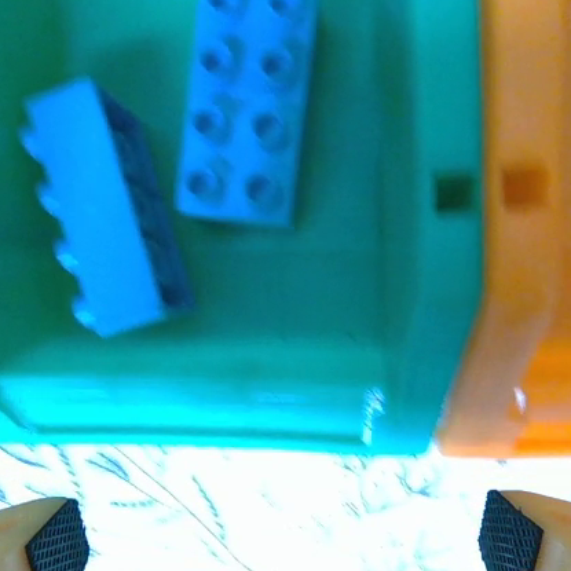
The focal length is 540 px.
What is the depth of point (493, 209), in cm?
8.1
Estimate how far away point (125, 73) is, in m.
0.167
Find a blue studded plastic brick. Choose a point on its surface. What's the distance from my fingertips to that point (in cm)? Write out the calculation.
Where the fingertips would meet: at (283, 519), depth ≈ 9.3 cm
Blue studded plastic brick: at (255, 32), depth ≈ 14.0 cm
Ahead = object depth − fingertip depth = 14.0 − 9.3 = 4.7 cm
Right of the fingertips ≈ -0.7 cm
Down from the fingertips ≈ -10.9 cm
Straight-line distance = √(ahead² + right² + down²) = √(4.7² + (-0.7)² + (-10.9)²) = 11.9 cm
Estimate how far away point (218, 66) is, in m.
0.141
